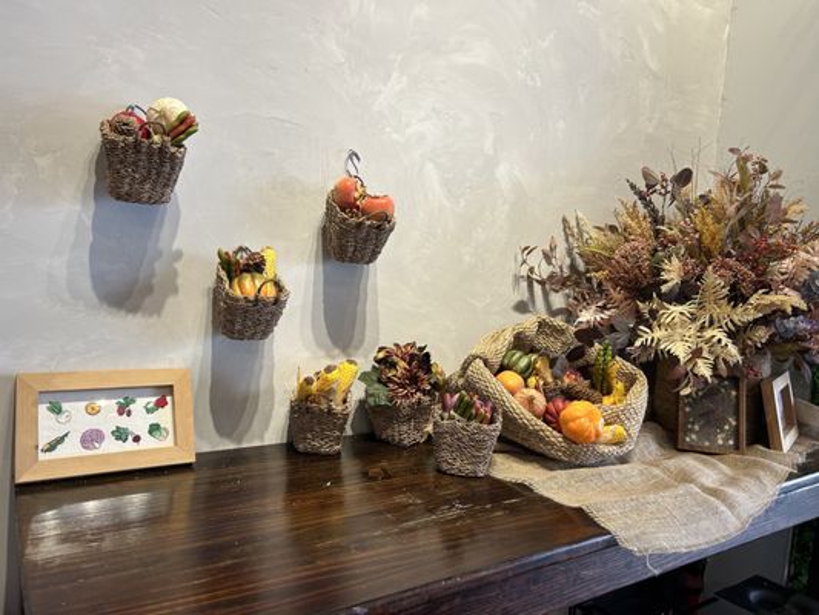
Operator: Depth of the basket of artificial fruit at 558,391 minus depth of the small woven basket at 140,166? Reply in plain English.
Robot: About 0.29 m further away.
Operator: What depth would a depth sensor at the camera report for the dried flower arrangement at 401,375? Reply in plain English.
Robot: It's about 1.59 m away.
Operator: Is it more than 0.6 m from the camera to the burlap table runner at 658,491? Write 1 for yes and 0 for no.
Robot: 1
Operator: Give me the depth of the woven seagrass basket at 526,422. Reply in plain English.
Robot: Roughly 1.56 m.
